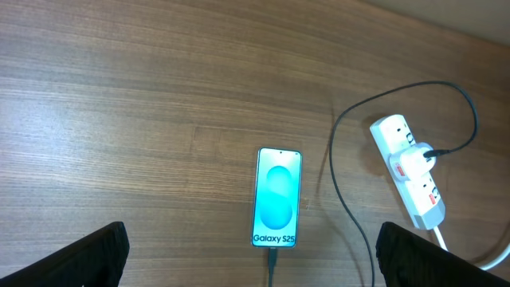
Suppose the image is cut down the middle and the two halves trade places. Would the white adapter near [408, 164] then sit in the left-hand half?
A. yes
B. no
A
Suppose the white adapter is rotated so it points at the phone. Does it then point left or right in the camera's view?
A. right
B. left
B
